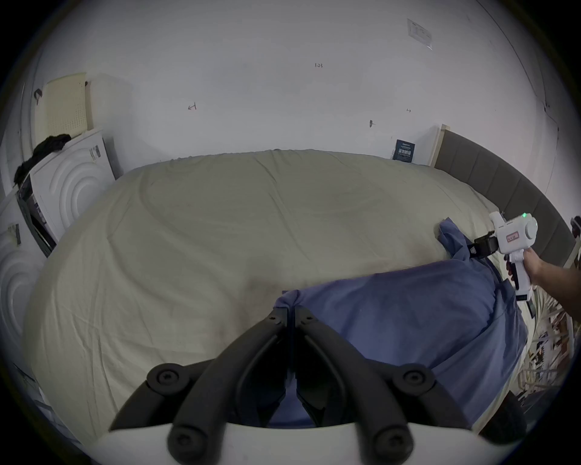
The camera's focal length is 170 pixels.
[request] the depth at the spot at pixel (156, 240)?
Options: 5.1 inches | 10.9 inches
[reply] 10.9 inches
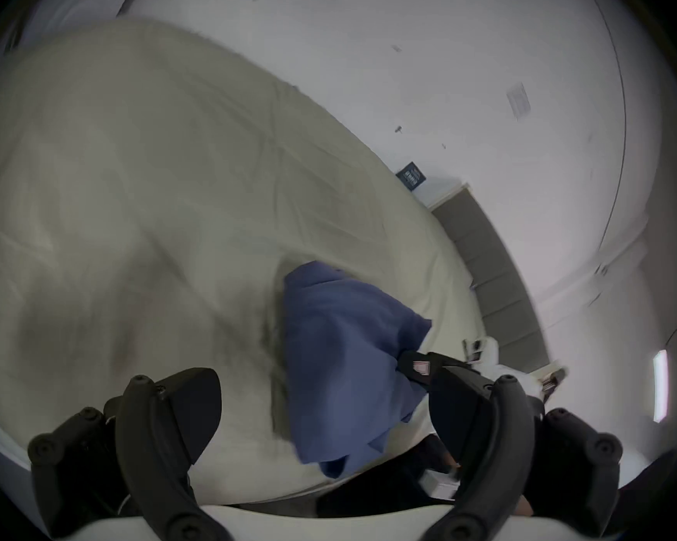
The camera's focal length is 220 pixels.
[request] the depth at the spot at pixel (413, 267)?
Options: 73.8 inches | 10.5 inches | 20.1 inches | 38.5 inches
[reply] 20.1 inches
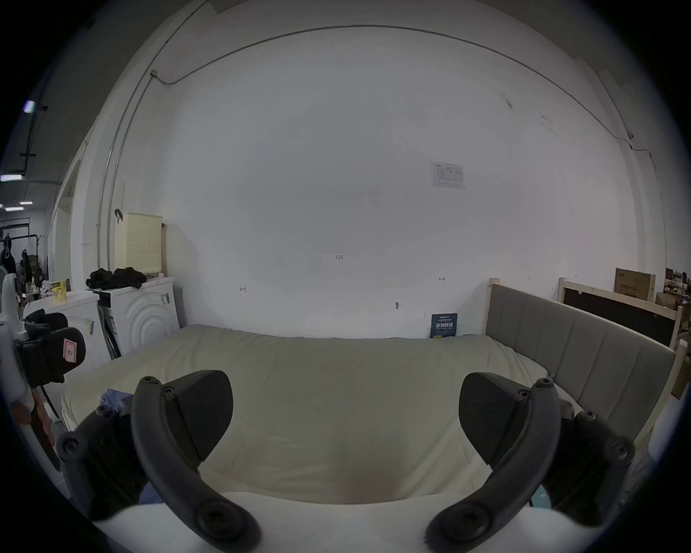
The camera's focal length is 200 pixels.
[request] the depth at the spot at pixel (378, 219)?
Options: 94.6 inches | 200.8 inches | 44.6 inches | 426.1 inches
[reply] 44.6 inches
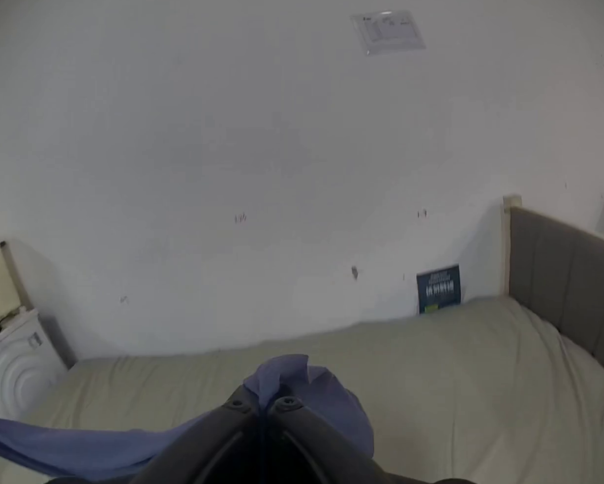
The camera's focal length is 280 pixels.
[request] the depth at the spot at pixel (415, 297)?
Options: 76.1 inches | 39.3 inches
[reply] 39.3 inches
